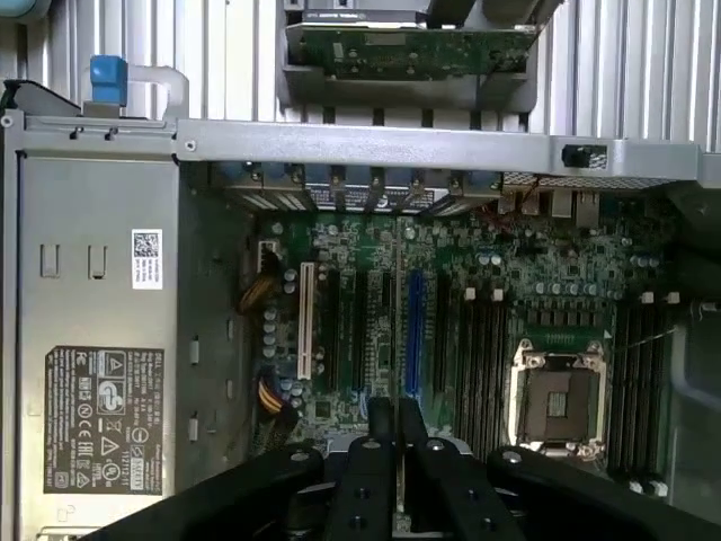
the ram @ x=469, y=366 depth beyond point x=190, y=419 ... 0.131 meters
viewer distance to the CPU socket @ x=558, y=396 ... 0.346 meters
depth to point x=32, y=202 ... 0.185 meters
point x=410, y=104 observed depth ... 0.354 meters
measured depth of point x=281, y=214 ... 0.335 meters
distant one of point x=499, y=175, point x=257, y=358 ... point x=257, y=358
